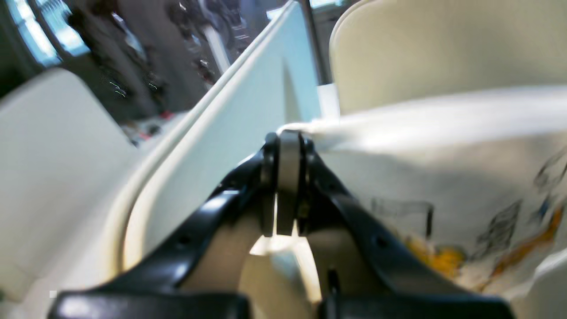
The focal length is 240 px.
In the depth comparison of the point at (440, 285) and the point at (233, 199), the closer one is the point at (440, 285).
Comparing how far the point at (242, 184) and the point at (210, 230) are from the camera, the nearer is the point at (210, 230).
Measured point to point, the point at (440, 285) and the point at (203, 257) are six centimetres apart.
Seen from the camera, the point at (187, 254) lies at a depth of six centimetres.
The Euclidean distance from the point at (242, 184) to the point at (233, 199) measures one centimetre.
The scene depth at the point at (396, 281) is five centimetres.
The point at (203, 257) sits six centimetres from the camera.
The distance of the point at (210, 230) from the point at (187, 254) is about one centimetre.
